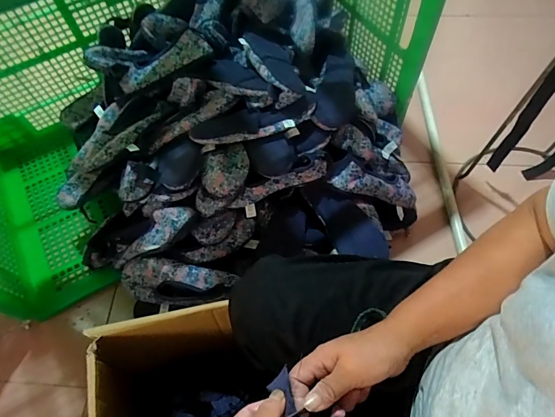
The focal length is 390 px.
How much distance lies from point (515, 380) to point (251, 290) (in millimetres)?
295

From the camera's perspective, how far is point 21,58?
0.967 m

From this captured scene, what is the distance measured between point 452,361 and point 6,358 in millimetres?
933

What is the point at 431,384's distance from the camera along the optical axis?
392mm

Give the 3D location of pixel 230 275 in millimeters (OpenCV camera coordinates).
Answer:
(-96, 138, 797)

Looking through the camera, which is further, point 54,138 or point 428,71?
point 428,71

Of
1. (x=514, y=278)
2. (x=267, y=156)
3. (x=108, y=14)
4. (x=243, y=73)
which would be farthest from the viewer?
(x=108, y=14)

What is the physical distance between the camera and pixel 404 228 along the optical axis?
3.025 feet

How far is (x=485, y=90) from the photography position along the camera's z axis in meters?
1.480

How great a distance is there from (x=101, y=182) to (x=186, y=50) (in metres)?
0.359

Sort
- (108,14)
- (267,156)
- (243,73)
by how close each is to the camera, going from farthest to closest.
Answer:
(108,14)
(243,73)
(267,156)

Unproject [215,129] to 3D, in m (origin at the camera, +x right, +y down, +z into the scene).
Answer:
(-0.125, -0.161, 0.791)

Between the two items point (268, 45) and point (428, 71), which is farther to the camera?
point (428, 71)

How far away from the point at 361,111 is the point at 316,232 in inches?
11.56

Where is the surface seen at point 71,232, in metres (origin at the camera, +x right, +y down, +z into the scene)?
(-0.528, 0.061, 0.997)

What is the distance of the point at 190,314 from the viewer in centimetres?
60.1

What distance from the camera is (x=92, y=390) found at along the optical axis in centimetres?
55.2

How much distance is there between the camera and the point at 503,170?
1009mm

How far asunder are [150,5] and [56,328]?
836mm

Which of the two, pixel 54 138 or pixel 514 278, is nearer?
pixel 514 278

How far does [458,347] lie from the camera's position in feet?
1.278

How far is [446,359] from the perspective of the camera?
392mm

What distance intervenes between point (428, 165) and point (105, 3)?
920 mm
